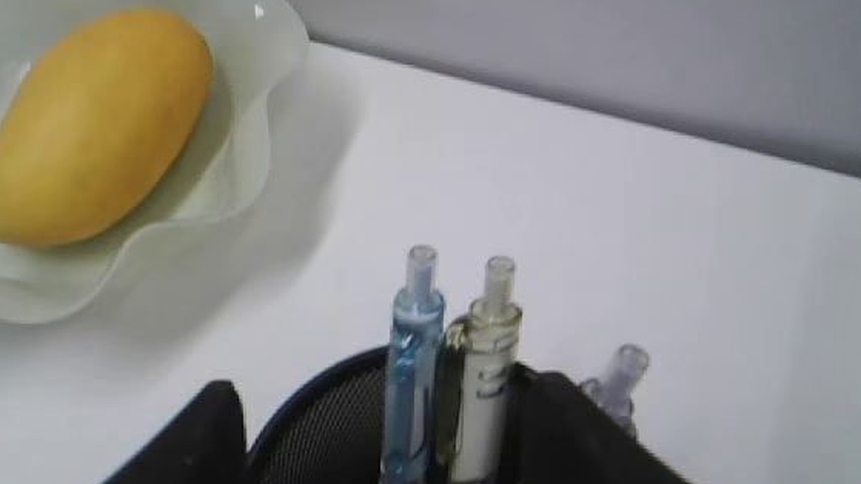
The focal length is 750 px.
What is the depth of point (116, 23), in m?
0.299
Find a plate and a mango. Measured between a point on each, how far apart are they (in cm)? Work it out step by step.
Plate: at (259, 82), depth: about 30.6 cm
Mango: at (85, 127), depth: about 27.8 cm
Gap across the image: about 6.3 cm
Depth gap = 30.6 - 27.8 = 2.8 cm
Straight-line distance = sqrt(gap across the image^2 + depth gap^2) = sqrt(6.3^2 + 2.8^2) = 6.9 cm
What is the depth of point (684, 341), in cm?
25.9
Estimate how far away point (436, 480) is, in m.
0.183
